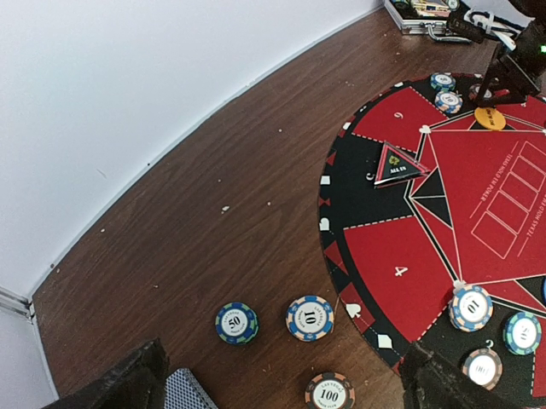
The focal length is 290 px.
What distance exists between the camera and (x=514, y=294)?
0.207 m

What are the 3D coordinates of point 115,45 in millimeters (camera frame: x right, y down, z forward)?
(-232, -235, 310)

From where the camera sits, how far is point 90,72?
307 mm

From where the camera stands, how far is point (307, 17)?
489 mm

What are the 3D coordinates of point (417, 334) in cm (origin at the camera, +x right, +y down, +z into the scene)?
(12.0, 10.7, 21.9)

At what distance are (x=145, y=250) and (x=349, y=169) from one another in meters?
0.276

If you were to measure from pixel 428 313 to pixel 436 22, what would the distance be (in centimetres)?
54.9

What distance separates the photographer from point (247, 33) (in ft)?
1.431

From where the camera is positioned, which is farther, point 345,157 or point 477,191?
point 345,157

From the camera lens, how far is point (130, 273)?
1.088ft

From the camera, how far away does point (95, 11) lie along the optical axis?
0.261 m

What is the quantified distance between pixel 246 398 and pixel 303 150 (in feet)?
0.965

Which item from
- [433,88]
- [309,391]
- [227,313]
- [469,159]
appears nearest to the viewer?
[309,391]

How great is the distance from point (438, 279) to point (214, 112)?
0.419 metres

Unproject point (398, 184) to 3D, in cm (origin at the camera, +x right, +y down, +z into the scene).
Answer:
(13.1, -3.2, 30.1)

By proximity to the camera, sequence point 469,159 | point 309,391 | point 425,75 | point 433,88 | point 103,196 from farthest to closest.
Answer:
point 103,196 → point 425,75 → point 433,88 → point 469,159 → point 309,391

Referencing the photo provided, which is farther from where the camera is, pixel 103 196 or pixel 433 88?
pixel 103 196

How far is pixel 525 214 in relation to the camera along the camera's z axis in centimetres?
24.0

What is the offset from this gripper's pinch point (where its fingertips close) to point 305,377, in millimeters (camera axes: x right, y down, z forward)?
(21, 94, 134)

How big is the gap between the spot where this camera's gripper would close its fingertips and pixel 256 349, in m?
0.176

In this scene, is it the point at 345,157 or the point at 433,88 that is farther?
the point at 433,88

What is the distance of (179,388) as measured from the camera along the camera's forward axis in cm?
22.6

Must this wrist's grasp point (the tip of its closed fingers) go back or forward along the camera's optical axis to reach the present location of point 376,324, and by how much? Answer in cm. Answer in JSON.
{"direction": "forward", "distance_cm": 14.1}

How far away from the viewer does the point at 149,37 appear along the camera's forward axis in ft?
1.102

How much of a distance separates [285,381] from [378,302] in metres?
0.111

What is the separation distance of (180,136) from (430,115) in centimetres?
39.1

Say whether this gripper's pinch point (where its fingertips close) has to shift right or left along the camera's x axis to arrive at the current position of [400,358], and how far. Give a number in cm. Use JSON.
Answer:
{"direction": "right", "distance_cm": 10.2}
